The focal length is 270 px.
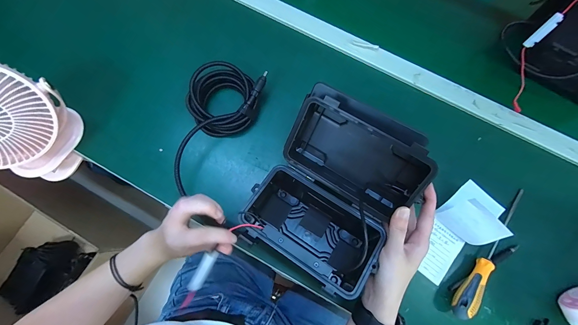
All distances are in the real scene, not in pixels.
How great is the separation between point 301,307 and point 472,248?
1.109 ft

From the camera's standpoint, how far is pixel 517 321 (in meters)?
0.400

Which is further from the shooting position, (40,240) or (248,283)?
(40,240)

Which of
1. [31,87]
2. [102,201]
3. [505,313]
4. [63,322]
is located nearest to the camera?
[63,322]

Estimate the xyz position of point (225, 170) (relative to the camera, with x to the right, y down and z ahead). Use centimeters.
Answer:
(-10.6, 1.4, 45.1)

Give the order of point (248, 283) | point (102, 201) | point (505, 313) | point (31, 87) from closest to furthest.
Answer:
point (31, 87) → point (505, 313) → point (248, 283) → point (102, 201)

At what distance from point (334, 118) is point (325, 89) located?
0.136ft

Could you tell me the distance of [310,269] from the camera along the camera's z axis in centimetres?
32.8

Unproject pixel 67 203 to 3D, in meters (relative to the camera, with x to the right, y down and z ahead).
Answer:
(-0.680, 0.126, 0.821)

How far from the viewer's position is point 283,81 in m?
0.550

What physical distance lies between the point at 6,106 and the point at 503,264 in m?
0.745

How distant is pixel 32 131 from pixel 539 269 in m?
0.777

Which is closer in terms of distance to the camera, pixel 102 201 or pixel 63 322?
pixel 63 322

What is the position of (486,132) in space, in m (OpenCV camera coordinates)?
(0.352, -0.053, 0.476)

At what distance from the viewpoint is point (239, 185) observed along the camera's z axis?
1.482 feet

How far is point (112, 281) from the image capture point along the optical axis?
34.8cm

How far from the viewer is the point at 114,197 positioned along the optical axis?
0.938 metres

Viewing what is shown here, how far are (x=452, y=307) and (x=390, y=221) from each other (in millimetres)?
187

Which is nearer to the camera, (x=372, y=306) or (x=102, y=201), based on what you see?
(x=372, y=306)

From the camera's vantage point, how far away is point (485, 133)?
474 millimetres

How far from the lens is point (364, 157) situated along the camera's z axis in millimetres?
364

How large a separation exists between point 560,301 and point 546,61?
38.4cm

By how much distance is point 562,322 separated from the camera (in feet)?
1.293
